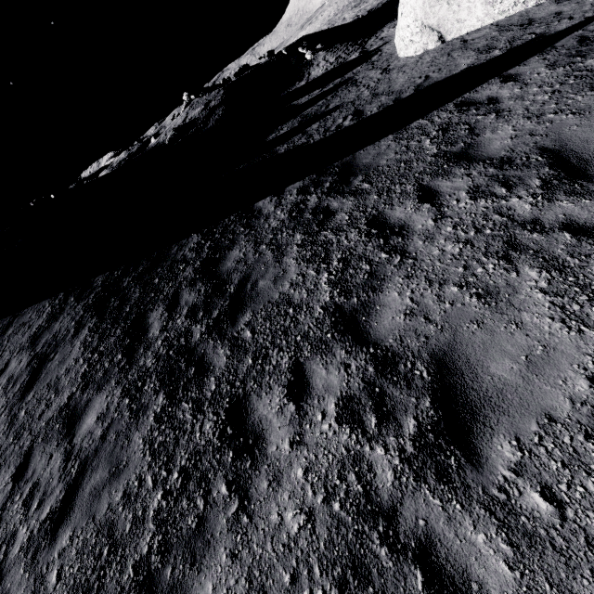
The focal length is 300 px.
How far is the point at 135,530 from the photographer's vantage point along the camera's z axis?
3.89 metres

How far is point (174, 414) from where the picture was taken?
4.83 meters

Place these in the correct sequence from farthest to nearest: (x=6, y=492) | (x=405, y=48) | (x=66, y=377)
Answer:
(x=405, y=48)
(x=66, y=377)
(x=6, y=492)

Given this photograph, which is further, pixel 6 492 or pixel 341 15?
pixel 341 15

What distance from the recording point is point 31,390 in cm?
713

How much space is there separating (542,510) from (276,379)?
3102 millimetres

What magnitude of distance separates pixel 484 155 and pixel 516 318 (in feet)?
11.8

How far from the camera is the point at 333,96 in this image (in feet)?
39.8

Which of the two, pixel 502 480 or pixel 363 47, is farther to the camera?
pixel 363 47

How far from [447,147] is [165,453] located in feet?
25.0

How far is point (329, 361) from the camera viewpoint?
13.8 feet

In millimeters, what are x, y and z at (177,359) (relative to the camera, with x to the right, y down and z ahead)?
(-2267, 1191, 5645)

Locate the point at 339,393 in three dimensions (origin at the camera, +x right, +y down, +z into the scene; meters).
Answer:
(0.55, 1.25, 3.83)

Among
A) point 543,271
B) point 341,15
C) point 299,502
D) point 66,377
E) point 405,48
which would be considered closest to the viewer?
point 299,502

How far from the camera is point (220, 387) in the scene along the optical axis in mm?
4781

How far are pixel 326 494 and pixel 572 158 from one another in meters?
5.81

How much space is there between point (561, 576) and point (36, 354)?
1073 centimetres

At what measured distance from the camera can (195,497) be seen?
12.6 feet

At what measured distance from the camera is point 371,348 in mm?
4027

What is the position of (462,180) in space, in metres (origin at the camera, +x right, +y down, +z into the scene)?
(2.94, -2.07, 5.27)

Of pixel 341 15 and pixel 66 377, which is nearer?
pixel 66 377

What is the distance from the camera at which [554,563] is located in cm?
220

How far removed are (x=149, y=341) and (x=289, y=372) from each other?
3.67m
